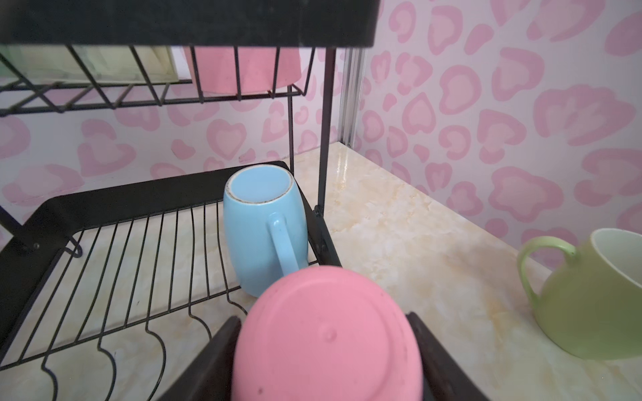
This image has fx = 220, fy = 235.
Along the camera's viewing axis, the surface at (153, 23) is 6.3 centimeters out.
A string stretched from the surface at (216, 337) to the surface at (404, 213) would measure 35.1 centimeters.
In this image, the depth of the surface at (581, 264) is roughly 19.9 centimeters.
Of the surface at (404, 213) and the surface at (216, 337), the lower depth value goes to the surface at (216, 337).
In camera coordinates, the surface at (374, 197) has a depth of 40.3 centimeters.
A straight line from the surface at (581, 264) to the surface at (93, 116) would be 57.4 centimeters long.
